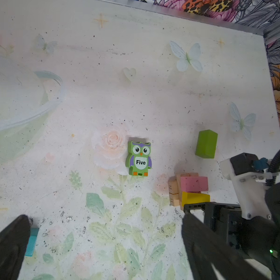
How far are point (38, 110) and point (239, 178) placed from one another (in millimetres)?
369

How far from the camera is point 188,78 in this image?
0.460 meters

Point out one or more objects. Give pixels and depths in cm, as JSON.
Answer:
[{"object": "lime-green bar", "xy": [205, 144], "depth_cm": 42.4}]

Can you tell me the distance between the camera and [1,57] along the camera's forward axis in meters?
0.251

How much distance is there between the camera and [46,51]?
29.2cm

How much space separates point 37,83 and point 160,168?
319mm

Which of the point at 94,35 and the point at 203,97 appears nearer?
the point at 94,35

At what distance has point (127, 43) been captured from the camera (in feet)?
1.262

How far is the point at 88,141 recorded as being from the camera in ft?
1.040

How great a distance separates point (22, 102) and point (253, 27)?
2.553ft

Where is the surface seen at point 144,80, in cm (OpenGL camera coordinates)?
(0.7, 13.7, -39.6)

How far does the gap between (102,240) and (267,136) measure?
0.564 metres

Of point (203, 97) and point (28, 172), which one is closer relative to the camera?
point (28, 172)

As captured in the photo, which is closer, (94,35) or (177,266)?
(94,35)

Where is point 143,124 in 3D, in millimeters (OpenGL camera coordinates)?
(3, 35, -382)

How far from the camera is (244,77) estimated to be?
1.848 feet

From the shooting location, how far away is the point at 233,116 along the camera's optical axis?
0.521 meters

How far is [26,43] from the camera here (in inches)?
10.82
